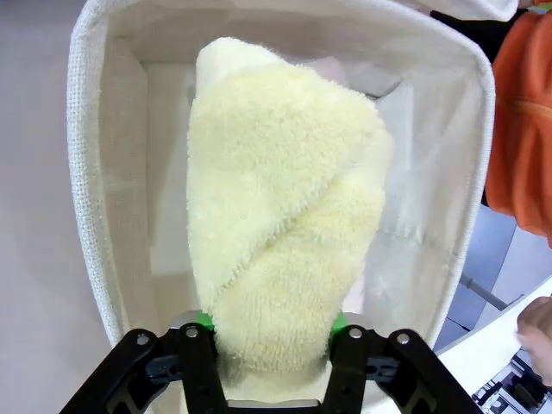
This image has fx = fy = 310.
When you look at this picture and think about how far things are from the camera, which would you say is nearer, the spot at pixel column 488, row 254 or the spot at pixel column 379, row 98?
the spot at pixel column 379, row 98
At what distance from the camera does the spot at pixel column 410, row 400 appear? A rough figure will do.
about 8 centimetres
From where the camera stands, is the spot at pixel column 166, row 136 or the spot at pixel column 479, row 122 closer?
the spot at pixel column 479, row 122
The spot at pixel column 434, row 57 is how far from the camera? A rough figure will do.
about 16 centimetres
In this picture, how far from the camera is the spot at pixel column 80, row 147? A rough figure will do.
about 9 centimetres
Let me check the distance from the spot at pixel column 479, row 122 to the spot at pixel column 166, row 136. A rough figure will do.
about 21 centimetres
